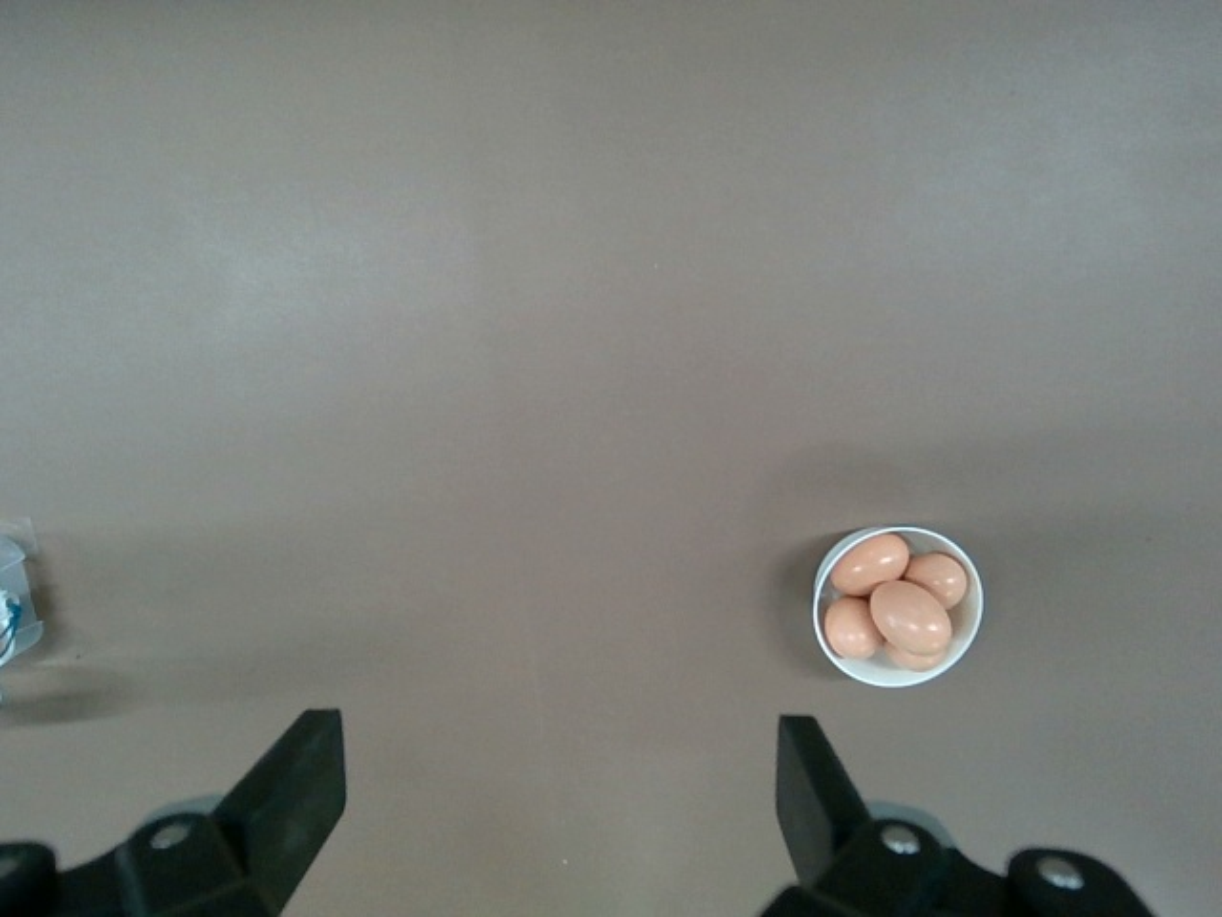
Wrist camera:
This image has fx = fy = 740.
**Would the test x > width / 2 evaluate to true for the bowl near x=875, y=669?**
Yes

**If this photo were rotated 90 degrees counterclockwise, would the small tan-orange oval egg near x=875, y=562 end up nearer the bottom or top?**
Top

